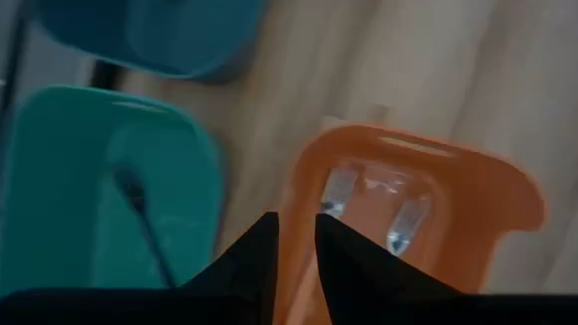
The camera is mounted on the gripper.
1. Which direction, right or left, would a camera pan that heads away from the green bin at pixel [43, 172]?
right
2. If the gripper's shell got scuffed by the black fork at pixel [146, 232], which side, right or left in the camera's view, would the scuff least likely be on?
right
3. To fix the centring error on the green bin at pixel [43, 172], should the camera be rotated right or left?
left
